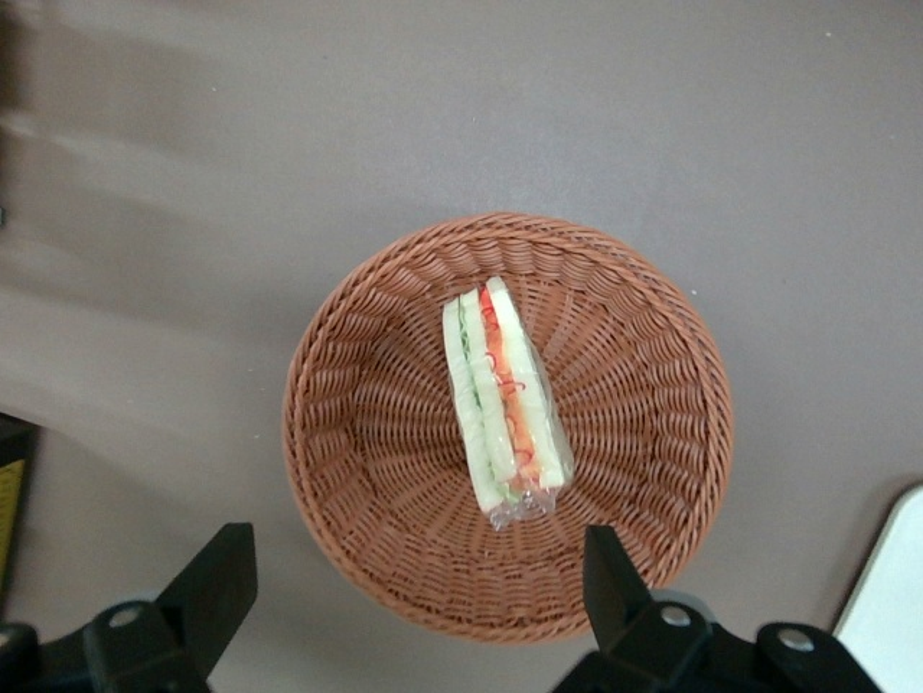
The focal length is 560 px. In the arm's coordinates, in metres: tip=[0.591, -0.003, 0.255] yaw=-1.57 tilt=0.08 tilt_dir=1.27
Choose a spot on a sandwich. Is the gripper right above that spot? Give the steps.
Sandwich: at (501, 400)
Where the gripper would land: (463, 406)
Error right in the picture ≈ 0.022 m
Error up in the picture ≈ 0.004 m
Picture right, in the arm's axes = (cos(yaw), sin(yaw)) = (cos(-1.57), sin(-1.57)) = (0.001, -1.000)
Picture up, in the arm's axes = (-sin(yaw), cos(yaw)) = (1.000, 0.001)
Move = error right × picture right + error up × picture up = 0.022 × (0.001, -1.000) + 0.004 × (1.000, 0.001) = (0.004, -0.022) m
Goal = tip + move = (0.591, -0.003) + (0.004, -0.022) = (0.595, -0.025) m
Length of the move = √(0.004² + (-0.022)²) = 0.022 m
Lined up (within 0.02 m)? 0.022 ≥ 0.02, so no
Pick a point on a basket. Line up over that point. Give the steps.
Basket: at (359, 433)
Where the gripper would land: (463, 406)
Error right in the picture ≈ -0.084 m
Error up in the picture ≈ -0.042 m
Picture right, in the arm's axes = (cos(yaw), sin(yaw)) = (cos(-1.57), sin(-1.57)) = (0.001, -1.000)
Picture up, in the arm's axes = (-sin(yaw), cos(yaw)) = (1.000, 0.001)
Move = error right × picture right + error up × picture up = -0.084 × (0.001, -1.000) + (-0.042) × (1.000, 0.001) = (-0.042, 0.084) m
Goal = tip + move = (0.591, -0.003) + (-0.042, 0.084) = (0.549, 0.081) m
Length of the move = √((-0.042)² + 0.084²) = 0.094 m
Lined up already (within 0.02 m)? 0.094 ≥ 0.02, so no
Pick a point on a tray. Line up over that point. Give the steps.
Tray: at (887, 614)
Where the gripper would land: (463, 406)
Error right in the picture ≈ 0.313 m
Error up in the picture ≈ -0.186 m
Picture right, in the arm's axes = (cos(yaw), sin(yaw)) = (cos(-1.57), sin(-1.57)) = (0.001, -1.000)
Picture up, in the arm's axes = (-sin(yaw), cos(yaw)) = (1.000, 0.001)
Move = error right × picture right + error up × picture up = 0.313 × (0.001, -1.000) + (-0.186) × (1.000, 0.001) = (-0.186, -0.313) m
Goal = tip + move = (0.591, -0.003) + (-0.186, -0.313) = (0.405, -0.316) m
Length of the move = √((-0.186)² + (-0.313)²) = 0.364 m
Lined up already (within 0.02 m)? 0.364 ≥ 0.02, so no
